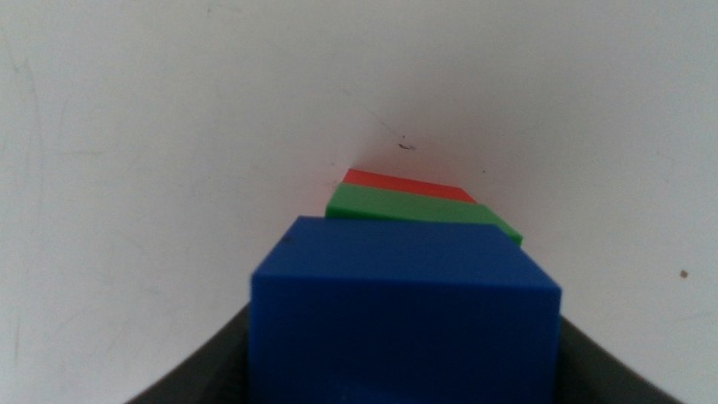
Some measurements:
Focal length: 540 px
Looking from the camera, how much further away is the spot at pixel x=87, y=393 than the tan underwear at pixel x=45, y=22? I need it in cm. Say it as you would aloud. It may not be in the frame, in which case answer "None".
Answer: None
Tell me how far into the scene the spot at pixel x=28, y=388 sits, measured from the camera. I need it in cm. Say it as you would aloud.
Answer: Twenty-four centimetres
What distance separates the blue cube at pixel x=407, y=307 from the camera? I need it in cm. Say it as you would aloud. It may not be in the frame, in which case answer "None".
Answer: Nine centimetres
